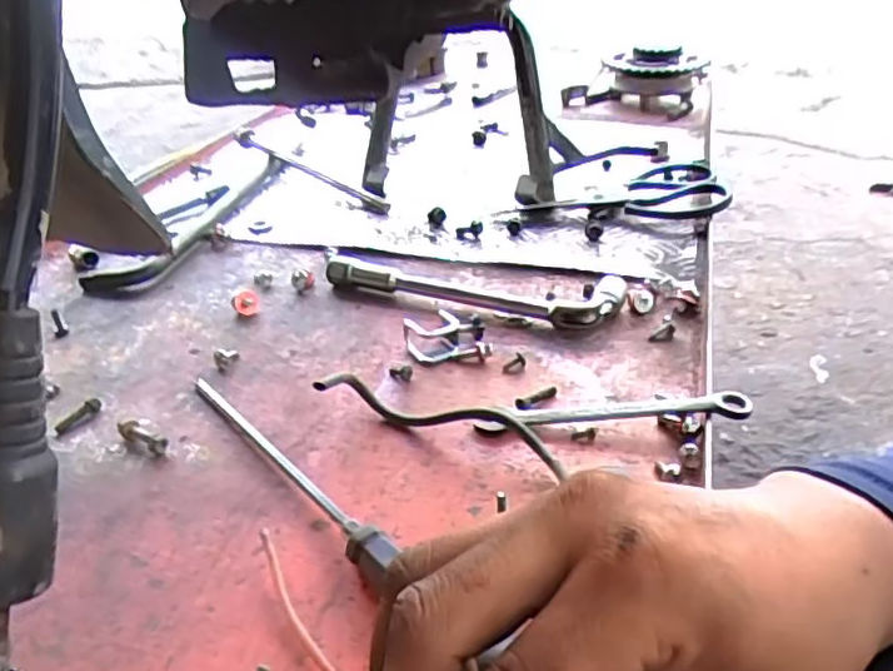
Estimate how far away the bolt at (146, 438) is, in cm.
44.7
